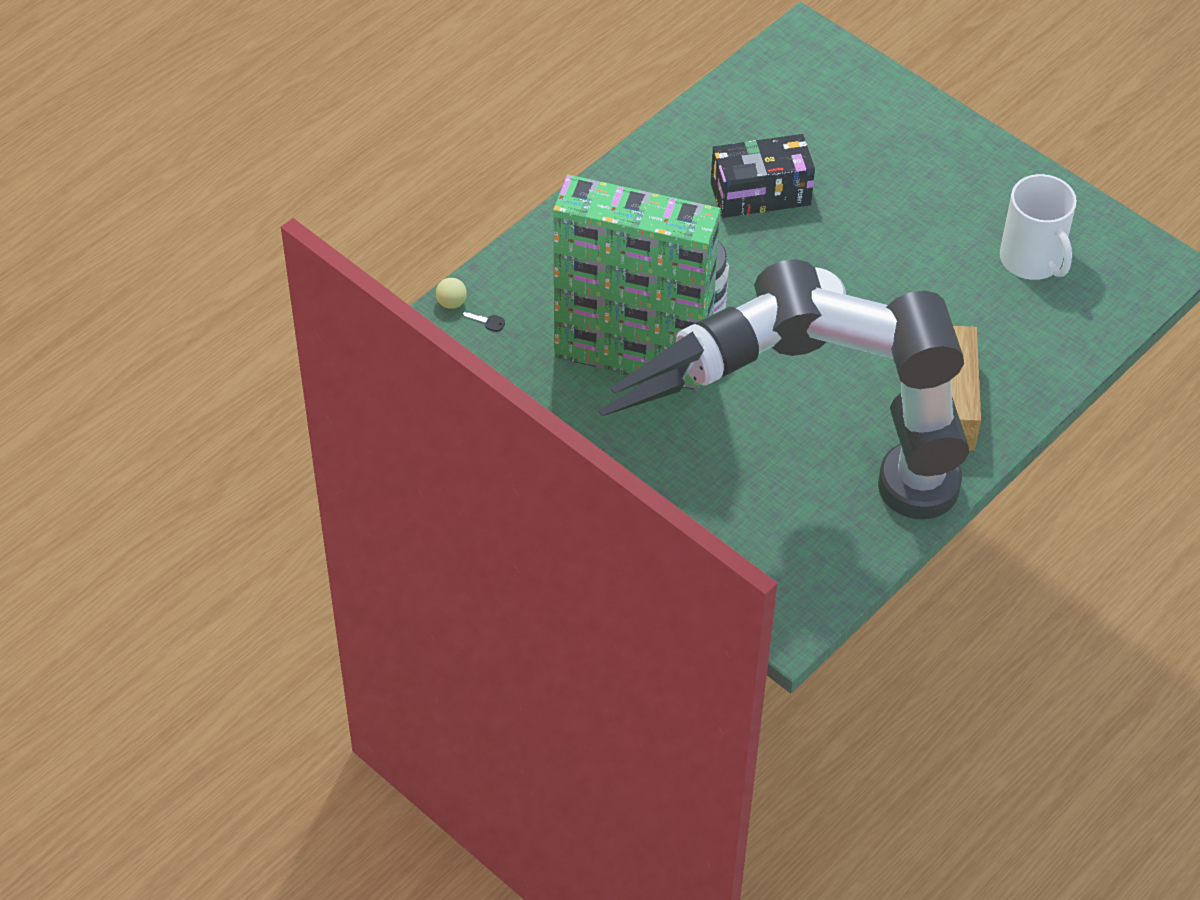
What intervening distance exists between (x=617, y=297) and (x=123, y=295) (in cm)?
165.4

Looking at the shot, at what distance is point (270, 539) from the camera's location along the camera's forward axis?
4204 millimetres

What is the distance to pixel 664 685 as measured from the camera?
2998mm

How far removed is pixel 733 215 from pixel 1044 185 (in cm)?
41.0

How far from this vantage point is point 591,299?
3128 millimetres

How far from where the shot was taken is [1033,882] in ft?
12.601

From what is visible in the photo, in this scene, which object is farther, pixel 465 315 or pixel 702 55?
pixel 702 55

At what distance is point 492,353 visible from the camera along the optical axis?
324.5cm

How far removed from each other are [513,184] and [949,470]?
1823 millimetres

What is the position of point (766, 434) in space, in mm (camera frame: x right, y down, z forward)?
(208, -19, 3172)

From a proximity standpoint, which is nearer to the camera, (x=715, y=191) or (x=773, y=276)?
(x=773, y=276)

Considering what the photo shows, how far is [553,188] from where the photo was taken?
15.350 feet

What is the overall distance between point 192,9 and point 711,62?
3.338 ft

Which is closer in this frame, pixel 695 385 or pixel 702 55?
pixel 695 385

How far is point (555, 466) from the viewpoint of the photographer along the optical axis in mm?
2851

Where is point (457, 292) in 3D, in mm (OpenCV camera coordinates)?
(-183, -202, 3260)

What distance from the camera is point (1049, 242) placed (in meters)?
3.270
